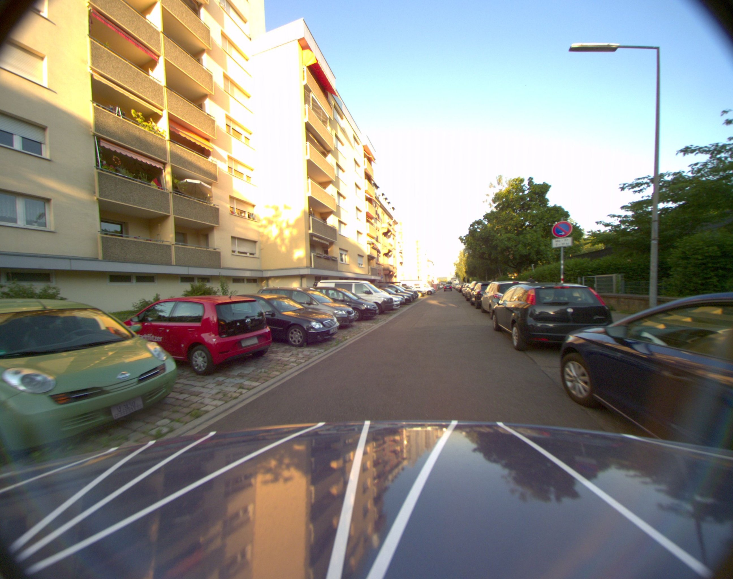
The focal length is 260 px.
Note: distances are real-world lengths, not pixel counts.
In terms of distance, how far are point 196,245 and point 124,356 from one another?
15717 millimetres

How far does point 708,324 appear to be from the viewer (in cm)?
181

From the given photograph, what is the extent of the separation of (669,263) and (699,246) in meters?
0.85

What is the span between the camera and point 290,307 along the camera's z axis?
8.26 meters

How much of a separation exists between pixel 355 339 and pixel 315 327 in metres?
2.14

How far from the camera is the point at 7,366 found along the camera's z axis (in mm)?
2926

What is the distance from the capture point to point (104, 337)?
149 inches

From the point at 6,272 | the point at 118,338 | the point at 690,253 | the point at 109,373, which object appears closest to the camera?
the point at 109,373

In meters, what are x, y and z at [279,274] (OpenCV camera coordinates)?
(-6.43, -1.26, 18.63)

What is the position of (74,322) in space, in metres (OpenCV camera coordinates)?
(-4.22, 0.43, 3.71)

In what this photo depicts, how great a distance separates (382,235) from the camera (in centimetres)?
4111

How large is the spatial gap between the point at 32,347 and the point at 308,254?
51.3 ft

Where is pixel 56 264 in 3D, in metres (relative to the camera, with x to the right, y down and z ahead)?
(-11.53, -1.02, 9.53)

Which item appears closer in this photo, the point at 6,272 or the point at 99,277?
the point at 6,272

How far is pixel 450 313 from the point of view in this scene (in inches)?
553

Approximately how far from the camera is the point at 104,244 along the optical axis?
1105cm

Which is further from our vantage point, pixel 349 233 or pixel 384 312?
pixel 349 233

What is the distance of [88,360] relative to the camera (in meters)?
3.30

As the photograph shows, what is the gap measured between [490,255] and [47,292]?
113 ft

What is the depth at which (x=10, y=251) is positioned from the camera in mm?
8989

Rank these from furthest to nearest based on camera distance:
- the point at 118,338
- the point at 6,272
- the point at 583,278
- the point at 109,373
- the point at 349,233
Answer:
1. the point at 349,233
2. the point at 583,278
3. the point at 6,272
4. the point at 118,338
5. the point at 109,373

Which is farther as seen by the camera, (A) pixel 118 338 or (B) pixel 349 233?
(B) pixel 349 233

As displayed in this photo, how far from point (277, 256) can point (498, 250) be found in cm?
2220
